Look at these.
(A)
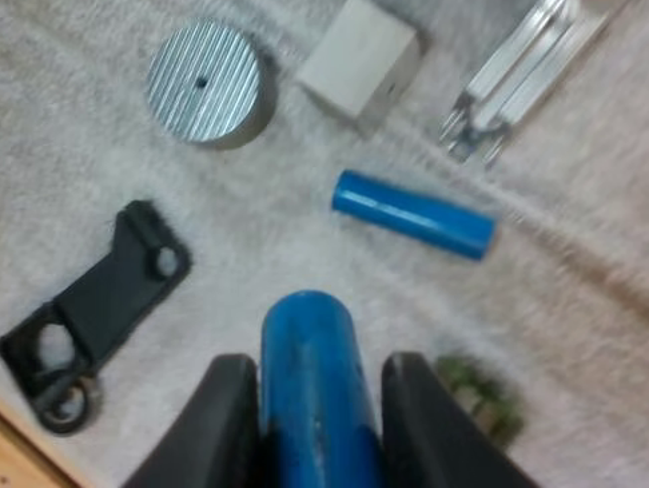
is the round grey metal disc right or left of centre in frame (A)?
left
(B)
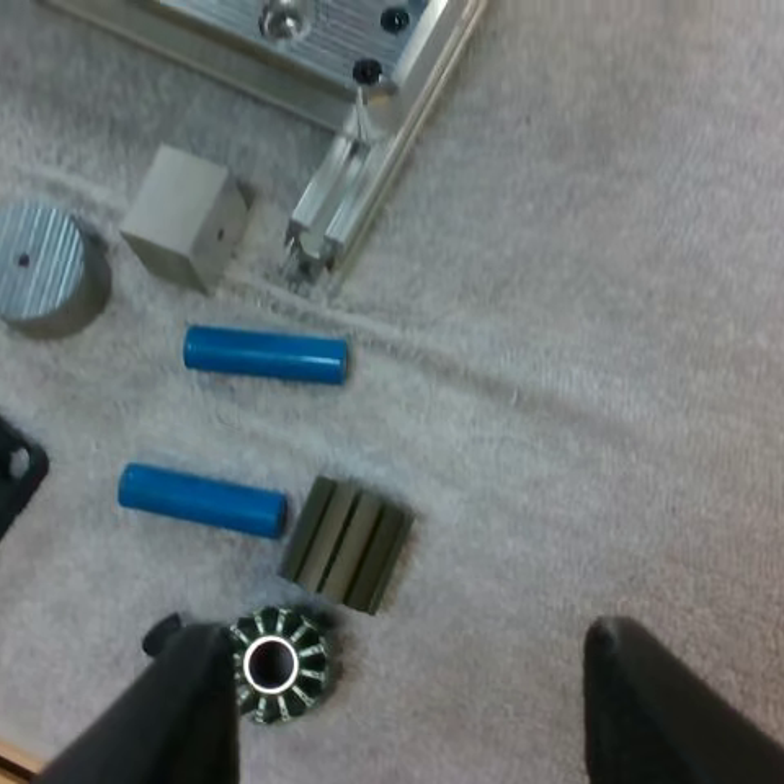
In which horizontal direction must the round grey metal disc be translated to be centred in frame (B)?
right
